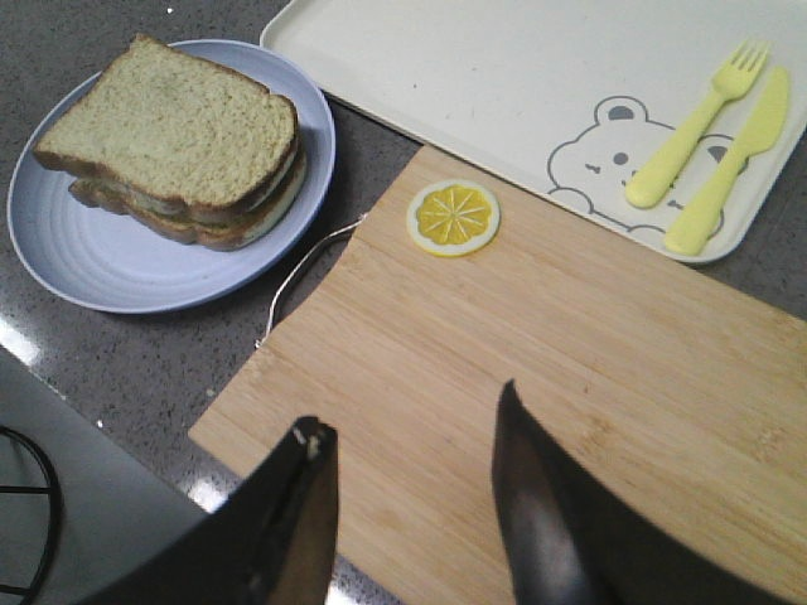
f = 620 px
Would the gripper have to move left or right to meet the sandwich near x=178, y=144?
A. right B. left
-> B. left
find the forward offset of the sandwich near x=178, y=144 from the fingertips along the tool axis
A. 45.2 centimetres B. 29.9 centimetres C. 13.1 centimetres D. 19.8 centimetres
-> B. 29.9 centimetres
